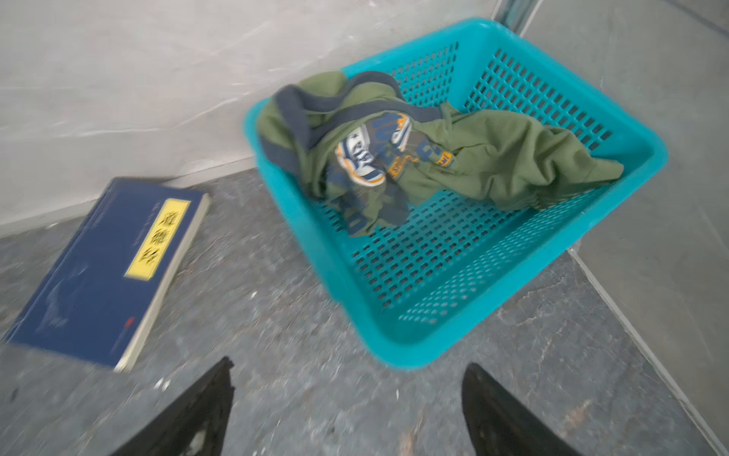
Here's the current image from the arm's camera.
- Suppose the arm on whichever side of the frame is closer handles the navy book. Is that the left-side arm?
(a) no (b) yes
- (b)
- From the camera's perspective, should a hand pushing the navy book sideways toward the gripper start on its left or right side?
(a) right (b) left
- (b)
